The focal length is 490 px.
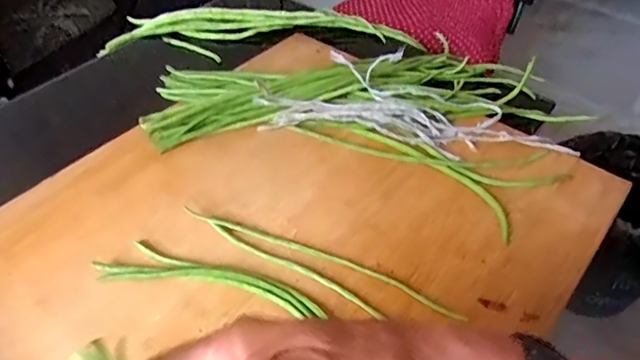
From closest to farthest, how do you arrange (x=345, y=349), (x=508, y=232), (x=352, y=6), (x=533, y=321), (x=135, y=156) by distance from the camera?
(x=345, y=349), (x=533, y=321), (x=508, y=232), (x=135, y=156), (x=352, y=6)

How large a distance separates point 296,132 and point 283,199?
0.10 metres

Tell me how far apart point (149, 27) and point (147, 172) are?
1.164ft

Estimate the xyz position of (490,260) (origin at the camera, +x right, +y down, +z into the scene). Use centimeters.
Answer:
(16.1, 7.6, 46.1)

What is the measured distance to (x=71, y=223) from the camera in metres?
0.49

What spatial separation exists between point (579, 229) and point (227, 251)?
35.2cm

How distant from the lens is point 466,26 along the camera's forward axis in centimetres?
106.2

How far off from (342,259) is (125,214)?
229mm

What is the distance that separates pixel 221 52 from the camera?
79.1cm

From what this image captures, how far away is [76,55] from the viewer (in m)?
1.08

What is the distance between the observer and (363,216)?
19.73 inches

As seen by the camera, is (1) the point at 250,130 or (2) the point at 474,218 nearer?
(2) the point at 474,218

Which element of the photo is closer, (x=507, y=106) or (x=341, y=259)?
(x=341, y=259)

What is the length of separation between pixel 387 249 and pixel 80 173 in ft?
1.18

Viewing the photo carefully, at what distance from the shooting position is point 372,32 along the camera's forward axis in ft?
2.51

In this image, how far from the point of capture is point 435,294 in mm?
435

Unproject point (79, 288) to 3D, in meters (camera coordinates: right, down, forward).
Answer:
(-0.221, 0.100, 0.447)

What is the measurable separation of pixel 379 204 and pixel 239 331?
29.5 cm

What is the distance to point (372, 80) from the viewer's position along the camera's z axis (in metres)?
0.62

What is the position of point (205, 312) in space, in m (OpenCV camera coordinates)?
(-0.101, 0.117, 0.431)

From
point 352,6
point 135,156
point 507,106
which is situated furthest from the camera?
point 352,6

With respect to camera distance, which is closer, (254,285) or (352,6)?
(254,285)

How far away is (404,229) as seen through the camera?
1.592ft
